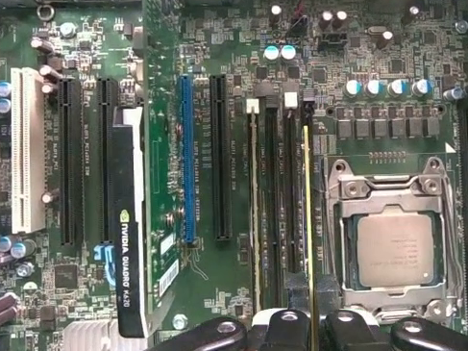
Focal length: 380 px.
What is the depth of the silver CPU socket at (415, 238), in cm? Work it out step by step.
True size ≈ 6.7 cm
Opposite edges: (341, 246), (456, 234)
Size in pixels = √((456 - 341)² + (246 - 234)²) = 116 px
Depth = focal length · true size / size in pixels = 380 · 6.7 / 116 = 21.9 cm
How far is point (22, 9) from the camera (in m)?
0.211
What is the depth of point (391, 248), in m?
0.213
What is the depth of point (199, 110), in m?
0.216
